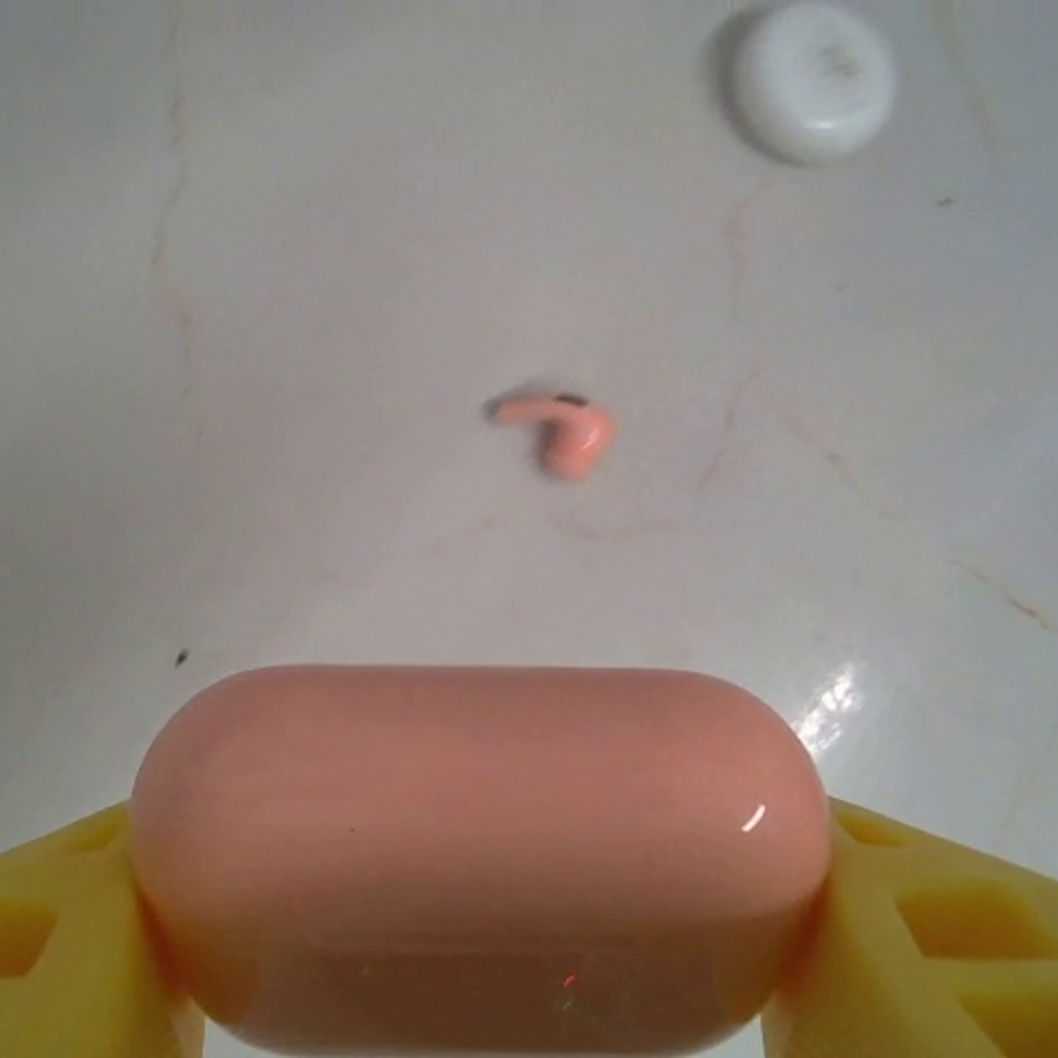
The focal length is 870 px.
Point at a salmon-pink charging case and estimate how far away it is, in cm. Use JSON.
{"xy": [393, 860], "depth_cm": 6.4}
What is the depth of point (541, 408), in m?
0.23
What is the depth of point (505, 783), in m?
0.07
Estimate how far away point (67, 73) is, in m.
0.23
